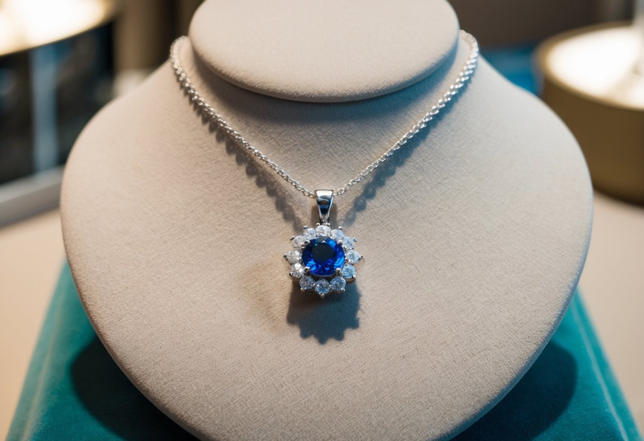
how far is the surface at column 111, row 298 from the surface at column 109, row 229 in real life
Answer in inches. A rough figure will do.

1 inch

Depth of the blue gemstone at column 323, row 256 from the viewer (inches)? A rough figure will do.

11 inches

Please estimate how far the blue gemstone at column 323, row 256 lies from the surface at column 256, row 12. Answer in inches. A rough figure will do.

3 inches

